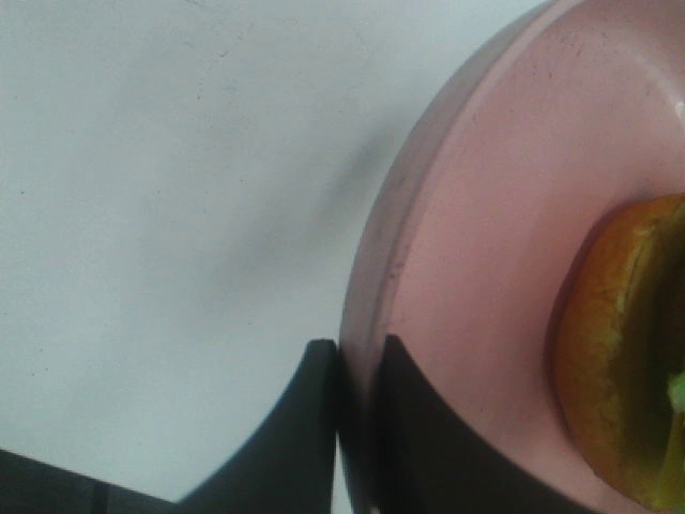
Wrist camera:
I want to know how far the spot at pixel (90, 33) is from the camera.

approximately 220 millimetres

I need the actual distance from the spot at pixel (445, 241) to the spot at pixel (90, 33), not the on-screen one.

approximately 173 millimetres

What's the z-distance of the spot at pixel (294, 139) from the camera?

approximately 264 millimetres

What depth would a depth sensor at the camera report for the spot at pixel (614, 327)?

approximately 158 millimetres

Please tell me whether the spot at pixel (191, 487) or the spot at pixel (582, 160) is farther from the camera.

the spot at pixel (191, 487)

The spot at pixel (445, 241) is how far from the camera?

approximately 141 millimetres

